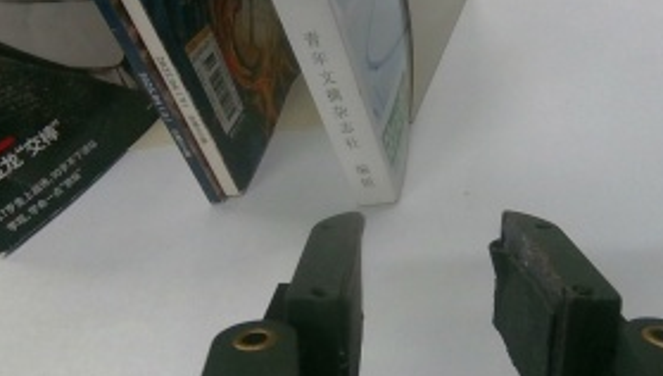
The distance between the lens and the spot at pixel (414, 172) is 20.7 cm.
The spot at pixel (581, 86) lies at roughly 21.2 cm from the camera.
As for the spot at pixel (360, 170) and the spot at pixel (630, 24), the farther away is the spot at pixel (630, 24).
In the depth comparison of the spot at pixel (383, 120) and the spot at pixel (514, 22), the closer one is the spot at pixel (383, 120).
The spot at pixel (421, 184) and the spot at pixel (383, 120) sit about 3.2 cm from each other.
